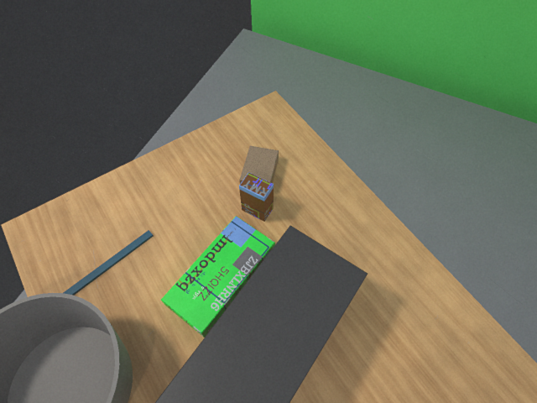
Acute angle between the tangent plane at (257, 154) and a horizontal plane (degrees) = 0
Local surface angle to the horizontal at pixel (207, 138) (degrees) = 0
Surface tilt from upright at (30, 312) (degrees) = 9
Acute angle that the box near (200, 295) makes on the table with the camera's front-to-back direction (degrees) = 37
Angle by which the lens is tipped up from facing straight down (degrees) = 30
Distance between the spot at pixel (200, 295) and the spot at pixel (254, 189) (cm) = 12.9
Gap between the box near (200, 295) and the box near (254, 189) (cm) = 2.0
